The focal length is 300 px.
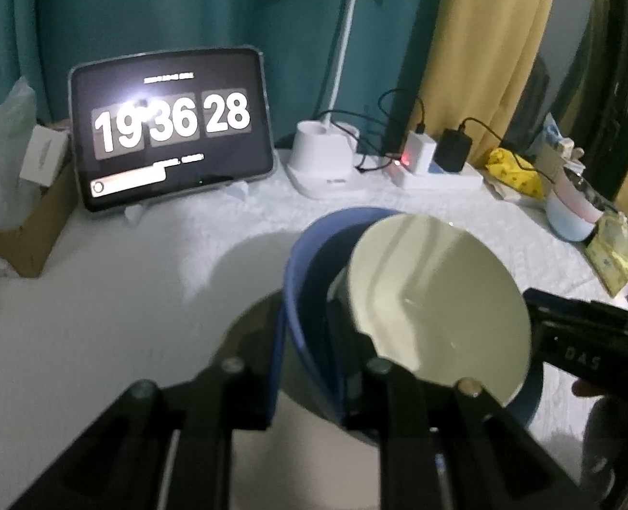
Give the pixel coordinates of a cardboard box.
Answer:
(15, 224)

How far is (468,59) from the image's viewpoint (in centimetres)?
34.3

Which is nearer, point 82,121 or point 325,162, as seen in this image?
point 82,121

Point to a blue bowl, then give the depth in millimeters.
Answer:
(304, 273), 151 millimeters

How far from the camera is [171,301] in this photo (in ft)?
0.756

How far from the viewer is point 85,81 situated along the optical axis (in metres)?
0.211

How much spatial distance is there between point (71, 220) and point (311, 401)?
332mm

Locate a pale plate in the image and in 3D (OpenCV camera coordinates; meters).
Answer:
[304,470], at (-0.004, 0.141, 0.156)

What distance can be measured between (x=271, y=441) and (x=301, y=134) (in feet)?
1.127

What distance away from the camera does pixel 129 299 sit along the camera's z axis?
22.1 cm

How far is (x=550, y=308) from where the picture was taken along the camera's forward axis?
0.127 meters

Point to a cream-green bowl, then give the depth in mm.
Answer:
(439, 297), 179 mm

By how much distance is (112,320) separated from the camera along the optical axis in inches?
7.97

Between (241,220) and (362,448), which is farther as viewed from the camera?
(241,220)

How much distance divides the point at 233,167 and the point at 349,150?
16.1 cm

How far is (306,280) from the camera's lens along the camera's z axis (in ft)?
0.499

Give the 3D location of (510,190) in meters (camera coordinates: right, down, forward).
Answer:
(0.381, -0.118, 0.471)

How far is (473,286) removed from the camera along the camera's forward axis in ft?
0.561

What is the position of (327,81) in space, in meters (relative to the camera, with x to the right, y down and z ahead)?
(0.020, -0.239, 0.359)

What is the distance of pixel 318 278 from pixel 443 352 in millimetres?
90
